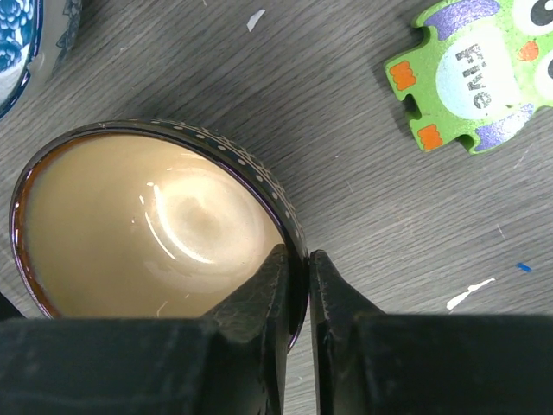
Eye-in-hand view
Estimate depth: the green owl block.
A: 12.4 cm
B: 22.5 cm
A: 12.4 cm
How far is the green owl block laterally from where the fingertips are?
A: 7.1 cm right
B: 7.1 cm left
A: 7.1 cm right
